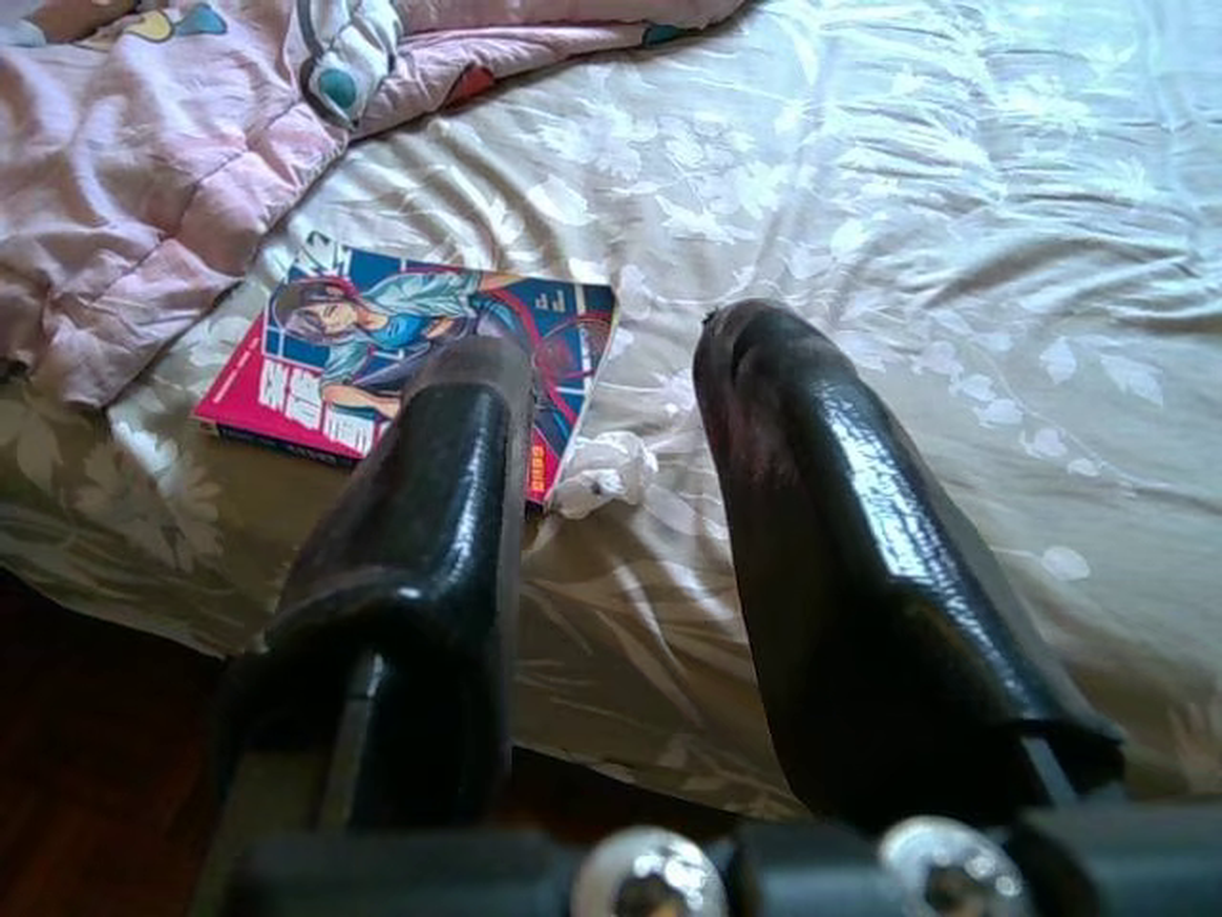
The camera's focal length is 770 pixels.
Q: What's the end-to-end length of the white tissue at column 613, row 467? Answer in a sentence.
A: I make the white tissue at column 613, row 467 about 5.4 cm.
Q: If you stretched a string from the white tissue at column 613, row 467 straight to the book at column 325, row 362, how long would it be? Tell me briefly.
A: 19.2 cm or so.
